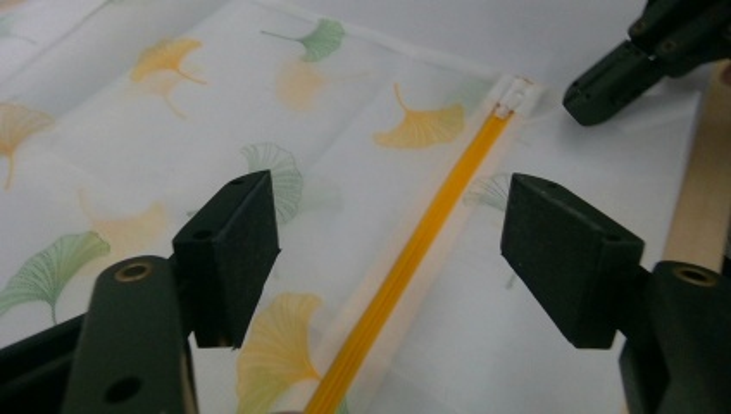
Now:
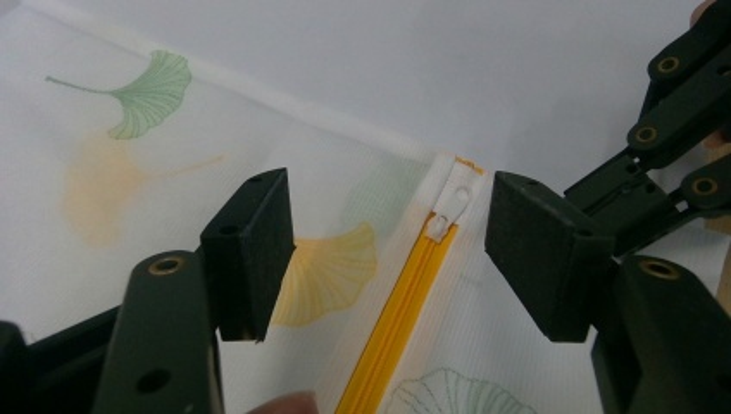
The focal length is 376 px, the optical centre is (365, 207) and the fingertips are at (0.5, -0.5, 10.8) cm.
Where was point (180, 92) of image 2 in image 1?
[338, 40]
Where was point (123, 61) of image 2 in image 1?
[301, 24]
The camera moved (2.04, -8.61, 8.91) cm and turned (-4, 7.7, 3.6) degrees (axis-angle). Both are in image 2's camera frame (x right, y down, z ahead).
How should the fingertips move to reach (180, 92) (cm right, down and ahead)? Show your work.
Match in image 1: (338, 40)
Lens distortion: small
Without the rotation = (338, 40) rotated by (4, -7.7, -3.6) degrees = (273, 7)
Shift in x = 273 - 180 = 93 px
Pixels from centre = 273 - 365 = -92 px
Depth = (focal length * move right - pixels from centre * move ahead) / shift = (376 * 2.04 - (-92) * 8.91) / 93 = (767.04 - (-819.72)) / 93 = 1586.76 / 93 = 17.1 cm
Right of the camera = (x - centre x) * depth / focal length = (180 - 365) * 17.1 / 376 = -8.4 cm
Down from the camera = (y - centre y) * depth / focal length = (92 - 207) * 17.1 / 376 = -5.2 cm
From the fingertips = (right, down, depth) - fingertips = (-8.4, -5.2, 17.1) - (0.5, -0.5, 10.8) = (-8.9, -4.7, 6.3) cm
Between the fingers? no
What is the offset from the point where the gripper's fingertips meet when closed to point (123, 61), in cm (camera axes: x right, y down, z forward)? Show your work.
Match in image 1: (301, 24)
Lens distortion: small
Without the rotation = (301, 24) rotated by (4, -7.7, -3.6) degrees = (231, -11)
Shift in x = 231 - 123 = 108 px
Pixels from centre = 231 - 365 = -134 px
Depth = (focal length * move right - pixels from centre * move ahead) / shift = (376 * 2.04 - (-134) * 8.91) / 108 = (767.04 - (-1193.94)) / 108 = 1960.98 / 108 = 18.2 cm
Right of the camera ≈ -11.9 cm
Down from the camera ≈ -7.1 cm
From the fingertips = (right, down, depth) - fingertips = (-11.9, -7.1, 18.2) - (0.5, -0.5, 10.8) = (-12.4, -6.6, 7.4) cm
Between the fingers? no
